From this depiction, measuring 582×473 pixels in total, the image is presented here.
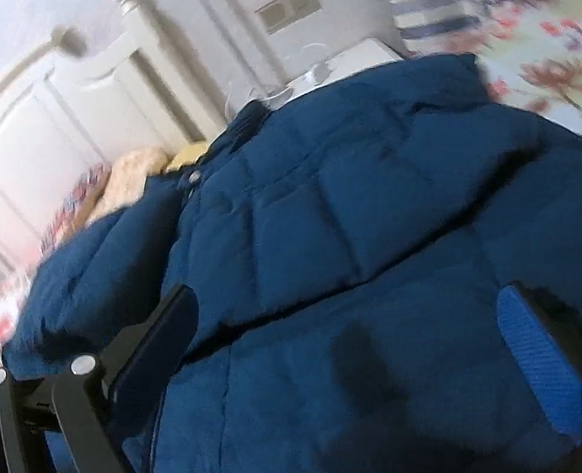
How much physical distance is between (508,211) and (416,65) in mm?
159

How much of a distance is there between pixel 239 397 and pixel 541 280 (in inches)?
5.67

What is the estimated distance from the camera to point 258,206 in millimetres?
247

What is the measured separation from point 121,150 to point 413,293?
125.6 cm

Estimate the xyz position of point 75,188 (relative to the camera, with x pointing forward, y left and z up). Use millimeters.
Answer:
(1009, 692, 124)

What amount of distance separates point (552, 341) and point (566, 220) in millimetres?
79

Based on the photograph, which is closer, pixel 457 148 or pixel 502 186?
pixel 502 186

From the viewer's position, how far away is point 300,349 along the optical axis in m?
0.164

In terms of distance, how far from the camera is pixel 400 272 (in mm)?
158

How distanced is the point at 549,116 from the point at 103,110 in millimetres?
1245

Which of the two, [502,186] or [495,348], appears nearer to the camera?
[495,348]

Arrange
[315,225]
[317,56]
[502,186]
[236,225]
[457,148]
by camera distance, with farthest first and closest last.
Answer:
[317,56]
[236,225]
[315,225]
[457,148]
[502,186]

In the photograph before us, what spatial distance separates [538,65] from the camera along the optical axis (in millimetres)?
226

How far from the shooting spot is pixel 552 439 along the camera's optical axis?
0.259 ft

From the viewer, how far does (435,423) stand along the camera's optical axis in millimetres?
107

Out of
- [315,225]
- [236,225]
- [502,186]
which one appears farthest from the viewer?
[236,225]

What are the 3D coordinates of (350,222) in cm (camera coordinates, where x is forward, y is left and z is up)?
(19.0, -3.1, 0.7)

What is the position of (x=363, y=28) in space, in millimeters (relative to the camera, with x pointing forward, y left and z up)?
(955, -206, 624)

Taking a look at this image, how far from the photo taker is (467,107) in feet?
0.604

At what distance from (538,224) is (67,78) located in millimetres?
1320

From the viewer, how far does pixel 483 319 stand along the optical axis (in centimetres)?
12.0

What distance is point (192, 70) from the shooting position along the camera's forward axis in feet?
3.405

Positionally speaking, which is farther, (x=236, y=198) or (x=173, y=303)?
(x=236, y=198)
